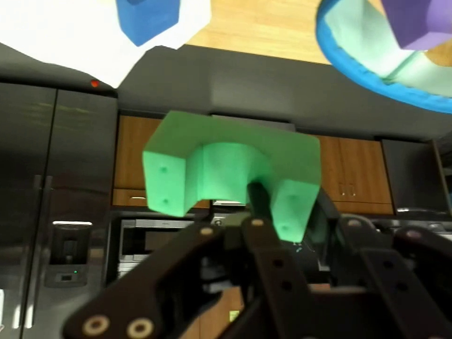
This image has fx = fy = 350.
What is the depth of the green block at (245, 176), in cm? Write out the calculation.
Physical span: about 7.6 cm
Edge pixels: (143, 154), (317, 192)
Span in pixels = sqrt((317 - 143)^2 + (192 - 154)^2) = 178 px
Distance from the camera = focal length * physical span / span in pixels = 350 * 7.6 / 178 = 14.9 cm
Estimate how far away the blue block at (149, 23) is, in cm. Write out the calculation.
Physical span: about 7.7 cm
Edge pixels: (119, 23), (176, 23)
Span in pixels = 176 - 119 = 57 px
Distance from the camera = focal length * physical span / span in pixels = 350 * 7.7 / 57 = 47.3 cm
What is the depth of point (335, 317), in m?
0.084
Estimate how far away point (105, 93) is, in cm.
260.2
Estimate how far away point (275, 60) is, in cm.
217.3
